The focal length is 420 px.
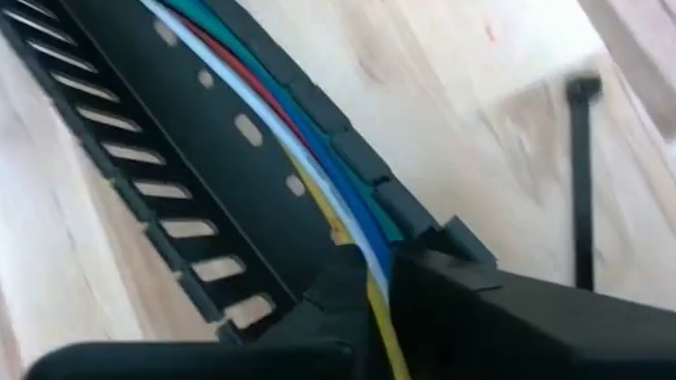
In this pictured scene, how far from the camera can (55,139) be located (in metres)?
0.16

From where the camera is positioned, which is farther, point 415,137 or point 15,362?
point 15,362

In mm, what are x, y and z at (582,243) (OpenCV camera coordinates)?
(69, 15, 118)

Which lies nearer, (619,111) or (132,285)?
(619,111)

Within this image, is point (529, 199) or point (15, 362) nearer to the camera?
point (529, 199)

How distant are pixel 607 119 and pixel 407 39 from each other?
0.206 ft

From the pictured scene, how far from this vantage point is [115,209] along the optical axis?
150mm

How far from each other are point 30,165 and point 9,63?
44 mm

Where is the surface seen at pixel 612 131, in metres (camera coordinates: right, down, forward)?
(0.078, -0.017, 0.119)

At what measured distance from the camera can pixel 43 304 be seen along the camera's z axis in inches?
6.02

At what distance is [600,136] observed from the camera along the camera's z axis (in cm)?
11.9

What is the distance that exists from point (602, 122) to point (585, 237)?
3.3cm

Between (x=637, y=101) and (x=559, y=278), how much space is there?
55 mm

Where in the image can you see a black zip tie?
(581,183)

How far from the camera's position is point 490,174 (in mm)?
125

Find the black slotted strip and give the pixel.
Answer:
(114, 118)

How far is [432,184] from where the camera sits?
128 mm

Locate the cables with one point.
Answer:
(262,103)

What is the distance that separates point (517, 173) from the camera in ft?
0.40

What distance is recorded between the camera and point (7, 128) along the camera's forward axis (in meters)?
0.16
